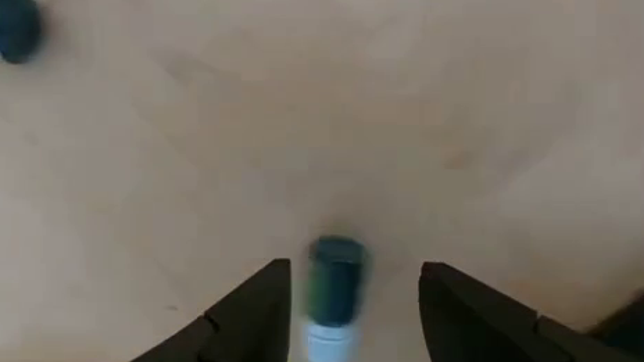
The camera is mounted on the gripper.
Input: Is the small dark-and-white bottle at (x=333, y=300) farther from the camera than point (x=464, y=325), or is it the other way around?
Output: small dark-and-white bottle at (x=333, y=300)
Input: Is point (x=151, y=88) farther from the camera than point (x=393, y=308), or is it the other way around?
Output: point (x=393, y=308)
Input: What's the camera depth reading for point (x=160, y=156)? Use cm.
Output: 14.5
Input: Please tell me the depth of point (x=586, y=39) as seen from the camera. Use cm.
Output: 13.6
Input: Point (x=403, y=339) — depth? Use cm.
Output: 16.6
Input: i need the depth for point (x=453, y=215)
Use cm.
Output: 15.2
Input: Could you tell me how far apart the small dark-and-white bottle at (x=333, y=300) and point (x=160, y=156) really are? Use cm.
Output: 7.4
